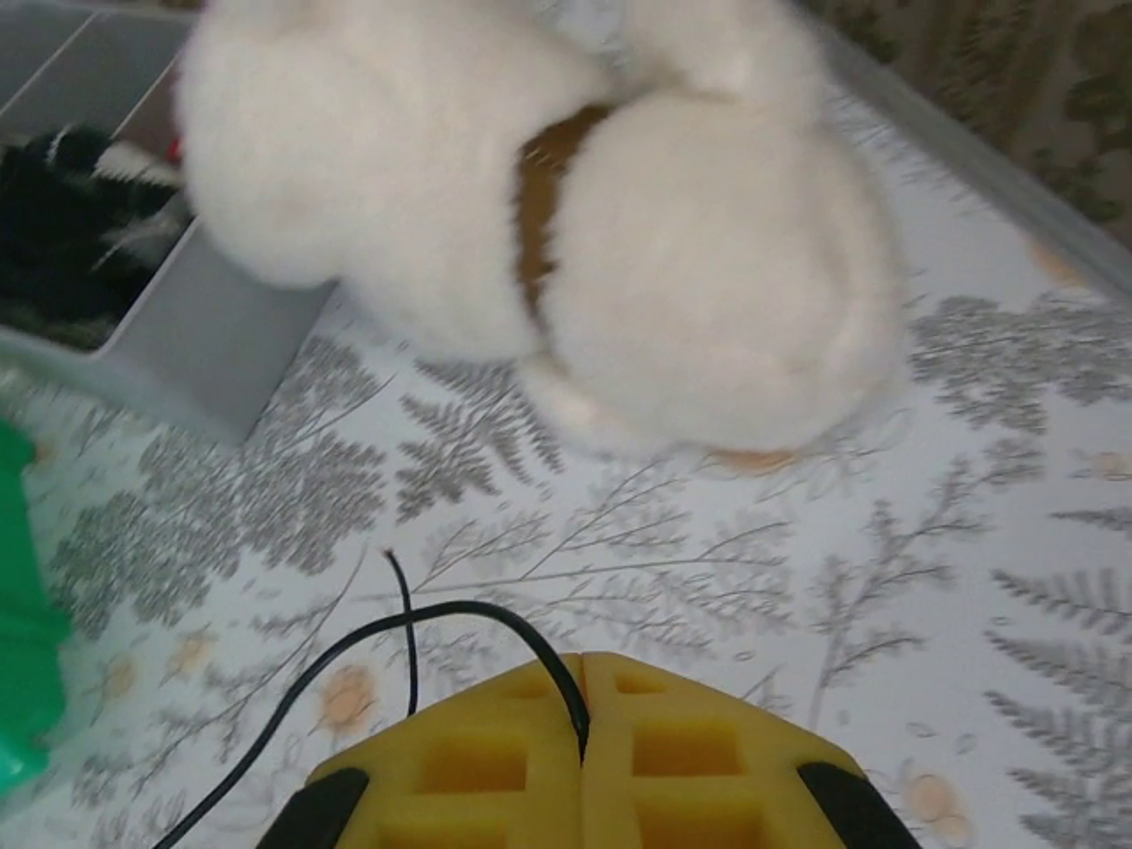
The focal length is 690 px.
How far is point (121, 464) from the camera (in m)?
0.296
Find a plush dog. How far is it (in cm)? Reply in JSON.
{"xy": [708, 264], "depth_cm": 17.4}
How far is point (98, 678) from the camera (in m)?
0.257
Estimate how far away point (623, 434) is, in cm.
23.8
